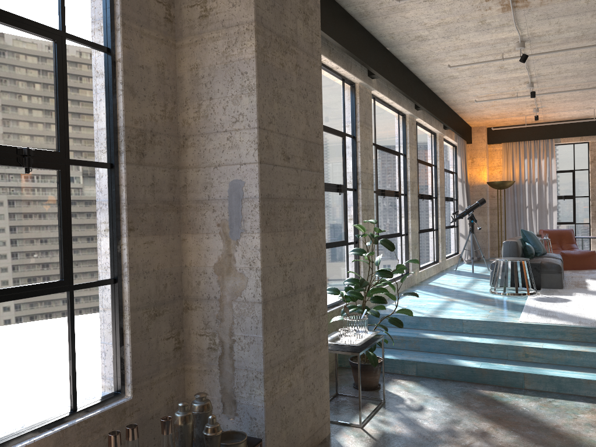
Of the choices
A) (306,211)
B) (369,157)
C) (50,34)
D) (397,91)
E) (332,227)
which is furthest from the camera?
(397,91)

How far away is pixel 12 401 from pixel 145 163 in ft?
4.47

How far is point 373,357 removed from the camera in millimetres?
4635

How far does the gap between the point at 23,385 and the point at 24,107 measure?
1.26 m

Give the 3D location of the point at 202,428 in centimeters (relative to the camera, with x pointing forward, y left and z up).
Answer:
(270, 50, -107)

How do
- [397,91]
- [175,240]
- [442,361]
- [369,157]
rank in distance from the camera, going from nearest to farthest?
[175,240] < [442,361] < [369,157] < [397,91]

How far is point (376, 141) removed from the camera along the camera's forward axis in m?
6.89

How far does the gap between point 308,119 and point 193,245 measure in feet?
3.83

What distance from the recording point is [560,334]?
5.08m

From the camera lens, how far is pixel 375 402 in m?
4.37

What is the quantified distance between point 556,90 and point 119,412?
885 centimetres

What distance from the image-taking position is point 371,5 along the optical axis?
5109mm

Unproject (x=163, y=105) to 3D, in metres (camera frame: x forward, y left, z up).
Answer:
(3.08, 0.80, 0.71)

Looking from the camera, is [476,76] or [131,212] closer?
[131,212]

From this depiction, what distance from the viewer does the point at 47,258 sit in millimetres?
2447

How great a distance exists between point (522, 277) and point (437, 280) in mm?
1499

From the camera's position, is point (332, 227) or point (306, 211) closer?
point (306, 211)

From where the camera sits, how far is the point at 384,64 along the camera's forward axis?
6.30 metres

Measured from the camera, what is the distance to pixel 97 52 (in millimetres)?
2731

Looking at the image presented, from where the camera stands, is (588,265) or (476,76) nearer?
(476,76)

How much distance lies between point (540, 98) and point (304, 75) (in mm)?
7561

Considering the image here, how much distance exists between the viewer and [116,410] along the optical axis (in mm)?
2718

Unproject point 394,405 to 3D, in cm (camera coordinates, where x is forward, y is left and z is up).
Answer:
(429, -81, -151)
